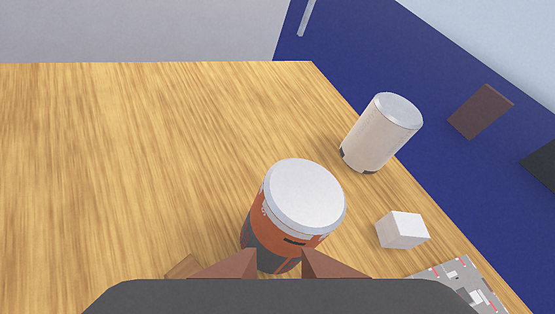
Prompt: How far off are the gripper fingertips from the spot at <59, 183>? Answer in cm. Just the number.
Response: 26.8

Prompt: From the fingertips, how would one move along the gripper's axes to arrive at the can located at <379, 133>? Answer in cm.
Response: right by 13.6, then up by 5.8, then forward by 23.4

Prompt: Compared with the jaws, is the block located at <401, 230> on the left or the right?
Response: right

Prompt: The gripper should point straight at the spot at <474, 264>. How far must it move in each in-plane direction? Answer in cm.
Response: right by 27.3, then down by 12.5

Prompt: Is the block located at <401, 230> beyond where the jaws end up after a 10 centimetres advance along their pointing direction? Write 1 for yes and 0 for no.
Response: 1

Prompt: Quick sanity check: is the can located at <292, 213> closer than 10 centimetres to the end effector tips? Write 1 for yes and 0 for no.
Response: 1

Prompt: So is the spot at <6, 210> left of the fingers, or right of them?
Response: left

